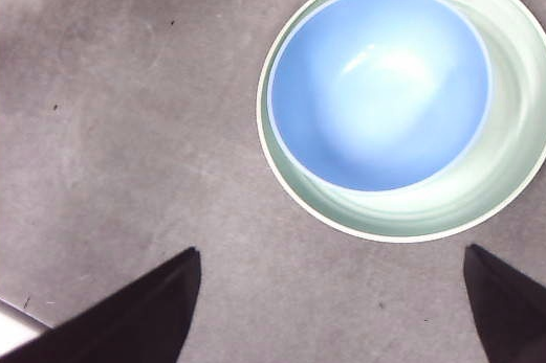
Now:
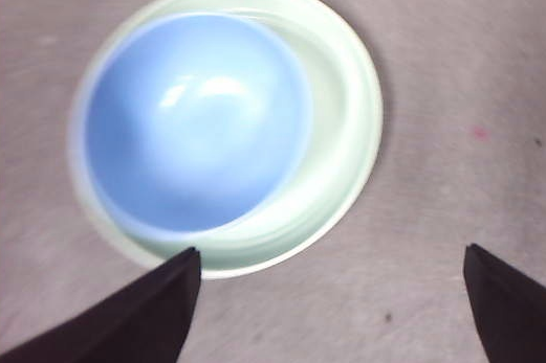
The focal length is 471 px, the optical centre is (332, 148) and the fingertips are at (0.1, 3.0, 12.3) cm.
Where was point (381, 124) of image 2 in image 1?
out of view
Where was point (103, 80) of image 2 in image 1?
[297, 36]
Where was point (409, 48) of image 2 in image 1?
out of view
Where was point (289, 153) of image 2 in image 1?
[460, 138]
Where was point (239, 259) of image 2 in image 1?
[379, 228]
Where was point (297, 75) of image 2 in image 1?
[479, 65]
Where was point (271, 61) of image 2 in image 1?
[458, 44]
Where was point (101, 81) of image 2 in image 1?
[295, 37]
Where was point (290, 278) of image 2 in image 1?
[423, 261]
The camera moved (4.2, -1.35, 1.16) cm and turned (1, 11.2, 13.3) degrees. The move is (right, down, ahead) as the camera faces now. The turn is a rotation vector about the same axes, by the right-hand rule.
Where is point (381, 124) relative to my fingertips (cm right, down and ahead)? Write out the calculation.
Same point in image 1: out of view, so can't triangulate
Estimated depth ≈ 32.8 cm
Right of the camera = (x - centre x) × depth / focal length = (381 - 332) × 32.8 / 471 = 3.4 cm
Down from the camera = (y - centre y) × depth / focal length = (124 - 148) × 32.8 / 471 = -1.7 cm
Offset = (right, down, depth) - fingertips = (3.4, -1.7, 32.8) - (0.1, 3.0, 12.3) = (3.3, -4.7, 20.5) cm
Would closing now pinch that exact spot? no
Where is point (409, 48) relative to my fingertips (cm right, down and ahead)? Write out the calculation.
Same point in image 1: out of view, so can't triangulate
Estimated depth ≈ 34.1 cm
Right of the camera = (x - centre x) × depth / focal length = (409 - 332) × 34.1 / 471 = 5.6 cm
Down from the camera = (y - centre y) × depth / focal length = (48 - 148) × 34.1 / 471 = -7.2 cm
Offset = (right, down, depth) - fingertips = (5.6, -7.2, 34.1) - (0.1, 3.0, 12.3) = (5.5, -10.2, 21.8) cm
Would closing now pinch that exact spot? no
